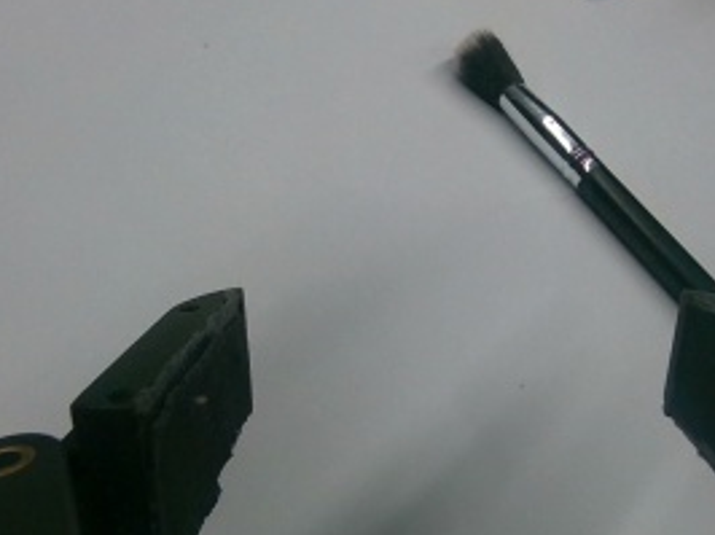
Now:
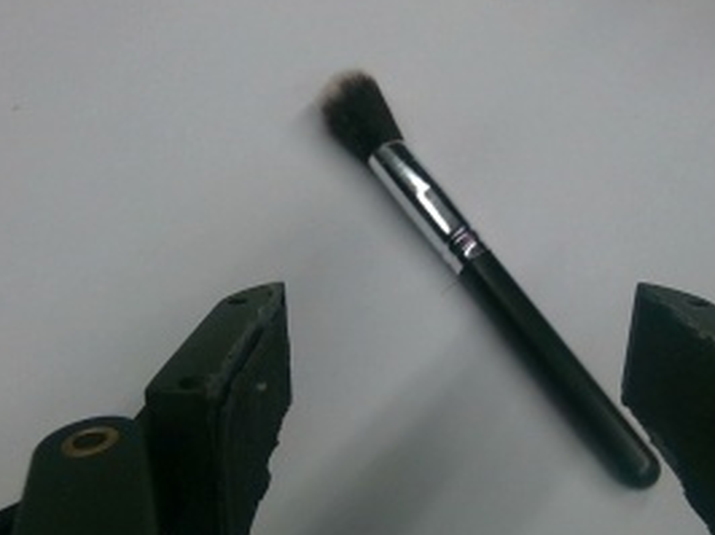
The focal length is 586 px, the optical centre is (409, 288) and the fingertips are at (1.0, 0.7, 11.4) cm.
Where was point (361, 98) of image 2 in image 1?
[493, 49]
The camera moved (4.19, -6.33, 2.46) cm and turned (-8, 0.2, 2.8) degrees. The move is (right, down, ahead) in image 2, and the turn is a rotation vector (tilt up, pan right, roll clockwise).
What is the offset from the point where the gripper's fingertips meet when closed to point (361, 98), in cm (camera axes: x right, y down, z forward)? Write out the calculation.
Same point in image 1: (493, 49)
Lens distortion: small
Corrected for the turn = (493, 49) rotated by (8, -0.2, -2.8) degrees = (482, -57)
Disparity in y = -57 - 98 = -155 px
Pixels from centre = -57 - 288 = -345 px
Depth = (focal length · move down - pixels from centre · move ahead) / disparity = (586 · (-6.33) - (-345) · 2.46) / (-155) = (-3709.38 - (-848.7)) / (-155) = -2860.68 / (-155) = 18.5 cm
Right of the camera = (x - centre x) · depth / focal length = (361 - 409) · 18.5 / 586 = -1.5 cm
Down from the camera = (y - centre y) · depth / focal length = (98 - 288) · 18.5 / 586 = -6.0 cm
From the fingertips = (right, down, depth) - fingertips = (-1.5, -6.0, 18.5) - (1.0, 0.7, 11.4) = (-2.5, -6.7, 7.1) cm
Would closing now pinch that exact spot? no
